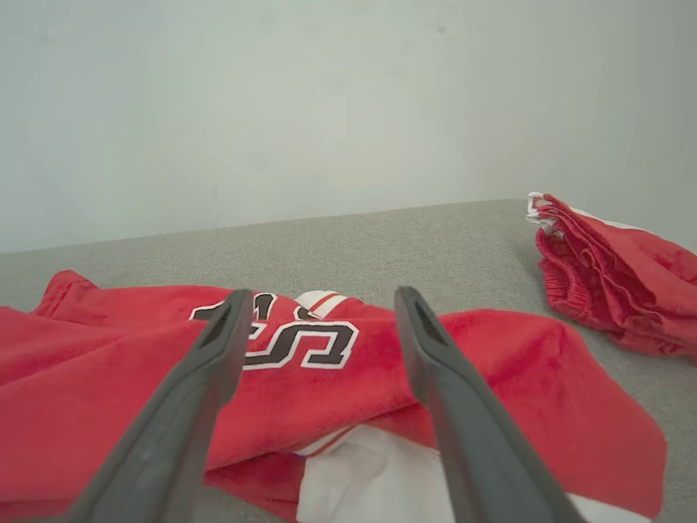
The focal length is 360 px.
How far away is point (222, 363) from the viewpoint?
0.082 m

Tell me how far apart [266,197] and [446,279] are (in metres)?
0.405

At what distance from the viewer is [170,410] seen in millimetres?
66

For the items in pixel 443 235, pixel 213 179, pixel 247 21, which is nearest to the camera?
pixel 443 235

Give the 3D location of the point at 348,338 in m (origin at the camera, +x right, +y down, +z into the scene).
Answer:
(0.000, 0.035, 0.159)

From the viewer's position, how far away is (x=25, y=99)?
0.514m

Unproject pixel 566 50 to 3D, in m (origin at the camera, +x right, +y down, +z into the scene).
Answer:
(0.336, -0.325, 0.571)

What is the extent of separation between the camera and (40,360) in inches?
7.62

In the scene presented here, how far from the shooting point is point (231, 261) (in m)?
0.358

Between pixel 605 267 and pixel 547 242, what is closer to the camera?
pixel 605 267

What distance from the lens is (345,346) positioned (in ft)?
0.517

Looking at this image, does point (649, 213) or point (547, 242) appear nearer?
point (547, 242)

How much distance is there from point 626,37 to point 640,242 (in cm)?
47.5

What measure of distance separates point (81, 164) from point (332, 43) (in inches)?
17.28

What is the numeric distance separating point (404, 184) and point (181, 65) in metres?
0.389

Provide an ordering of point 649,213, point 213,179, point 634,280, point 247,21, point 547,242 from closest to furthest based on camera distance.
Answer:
point 634,280 < point 547,242 < point 247,21 < point 213,179 < point 649,213

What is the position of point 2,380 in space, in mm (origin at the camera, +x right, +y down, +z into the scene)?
(-197, 67, 184)

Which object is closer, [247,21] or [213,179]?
[247,21]

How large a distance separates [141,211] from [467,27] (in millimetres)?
593

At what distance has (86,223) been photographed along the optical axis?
60.2cm

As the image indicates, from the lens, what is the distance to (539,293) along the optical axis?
0.292 m

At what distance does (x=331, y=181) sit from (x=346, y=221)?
19.6 centimetres

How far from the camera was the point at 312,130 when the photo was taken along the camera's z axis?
582mm
